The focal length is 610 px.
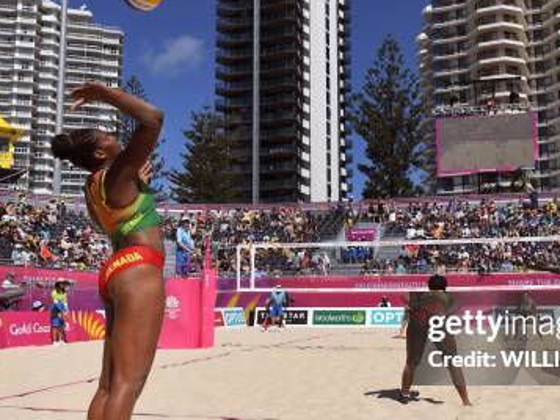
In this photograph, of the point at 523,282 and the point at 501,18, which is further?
the point at 501,18

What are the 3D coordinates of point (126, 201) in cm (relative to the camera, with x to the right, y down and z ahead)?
(-85, -4, 347)

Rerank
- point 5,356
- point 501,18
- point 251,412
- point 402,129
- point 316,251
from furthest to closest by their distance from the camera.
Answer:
point 501,18, point 402,129, point 316,251, point 5,356, point 251,412

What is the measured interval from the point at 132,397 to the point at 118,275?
0.65 m

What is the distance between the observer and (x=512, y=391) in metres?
7.25

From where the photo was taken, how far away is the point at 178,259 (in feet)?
60.6

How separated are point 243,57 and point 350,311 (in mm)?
53899

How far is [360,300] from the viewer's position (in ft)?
77.6

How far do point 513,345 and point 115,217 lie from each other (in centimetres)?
1060

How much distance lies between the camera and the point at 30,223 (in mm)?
27487

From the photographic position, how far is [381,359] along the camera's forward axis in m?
10.9

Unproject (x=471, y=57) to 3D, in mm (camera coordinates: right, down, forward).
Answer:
(24654, -19662, 78206)

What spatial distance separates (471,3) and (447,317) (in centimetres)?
7993

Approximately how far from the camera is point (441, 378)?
8.15 meters

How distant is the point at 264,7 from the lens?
71312 mm

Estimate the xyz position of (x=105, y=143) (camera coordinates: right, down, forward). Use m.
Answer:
(-1.01, -0.39, 3.69)

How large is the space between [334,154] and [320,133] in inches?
184

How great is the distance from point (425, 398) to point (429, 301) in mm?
1178

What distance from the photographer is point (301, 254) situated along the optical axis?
2683 centimetres

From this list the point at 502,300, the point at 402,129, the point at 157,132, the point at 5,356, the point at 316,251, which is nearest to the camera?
the point at 157,132

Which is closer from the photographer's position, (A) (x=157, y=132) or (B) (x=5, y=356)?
(A) (x=157, y=132)

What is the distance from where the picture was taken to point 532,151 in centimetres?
3156

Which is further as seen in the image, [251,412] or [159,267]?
[251,412]
